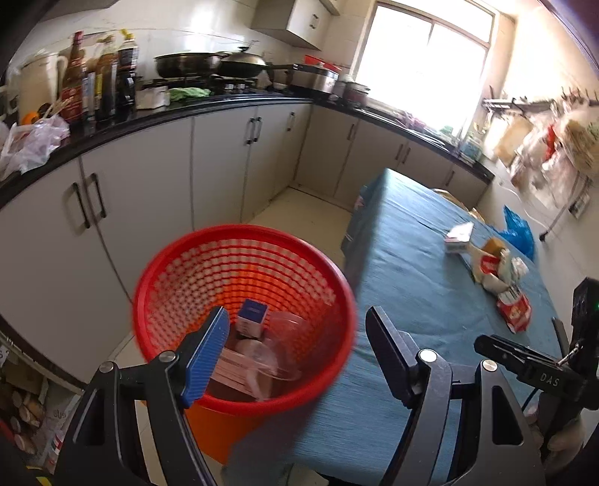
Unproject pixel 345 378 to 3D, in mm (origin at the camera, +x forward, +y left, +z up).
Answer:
(161, -37, -103)

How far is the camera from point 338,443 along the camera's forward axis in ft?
0.39

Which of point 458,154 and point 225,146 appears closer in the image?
point 225,146

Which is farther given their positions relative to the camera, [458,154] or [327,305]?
[458,154]

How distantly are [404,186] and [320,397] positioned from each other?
0.54 meters

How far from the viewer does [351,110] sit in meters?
1.38

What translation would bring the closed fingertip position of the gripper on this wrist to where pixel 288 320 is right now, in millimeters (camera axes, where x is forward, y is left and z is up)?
(133, 11, -50)

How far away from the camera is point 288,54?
62.40 inches

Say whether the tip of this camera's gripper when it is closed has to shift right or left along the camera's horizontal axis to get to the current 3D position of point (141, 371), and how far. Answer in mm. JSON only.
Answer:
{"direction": "left", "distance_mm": 60}

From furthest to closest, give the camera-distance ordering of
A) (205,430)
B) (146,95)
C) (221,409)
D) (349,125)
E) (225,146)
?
(349,125)
(225,146)
(146,95)
(205,430)
(221,409)

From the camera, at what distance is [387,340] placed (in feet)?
0.28

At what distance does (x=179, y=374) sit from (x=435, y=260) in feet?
1.21

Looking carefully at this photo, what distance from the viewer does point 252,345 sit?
0.855 ft

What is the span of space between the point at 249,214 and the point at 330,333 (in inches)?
48.60

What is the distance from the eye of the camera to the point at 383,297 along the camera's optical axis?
237 mm

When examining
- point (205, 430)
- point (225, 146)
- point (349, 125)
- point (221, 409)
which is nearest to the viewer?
point (221, 409)

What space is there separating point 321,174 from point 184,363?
1.79 m

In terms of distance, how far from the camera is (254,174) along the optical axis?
3.848 feet

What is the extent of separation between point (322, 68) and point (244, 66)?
662 mm

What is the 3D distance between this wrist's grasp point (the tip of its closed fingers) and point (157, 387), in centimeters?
8.9

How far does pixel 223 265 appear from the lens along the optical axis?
27.7cm

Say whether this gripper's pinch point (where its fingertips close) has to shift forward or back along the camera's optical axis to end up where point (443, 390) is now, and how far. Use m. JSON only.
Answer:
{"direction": "back", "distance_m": 0.079}

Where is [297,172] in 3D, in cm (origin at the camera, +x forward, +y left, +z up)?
(179.3, 0.8, 62.1)

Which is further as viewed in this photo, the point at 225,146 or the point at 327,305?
the point at 225,146

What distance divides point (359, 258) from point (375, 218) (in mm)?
98

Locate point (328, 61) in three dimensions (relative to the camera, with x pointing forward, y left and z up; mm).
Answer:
(1571, -271, 1709)

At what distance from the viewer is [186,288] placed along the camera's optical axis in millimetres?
246
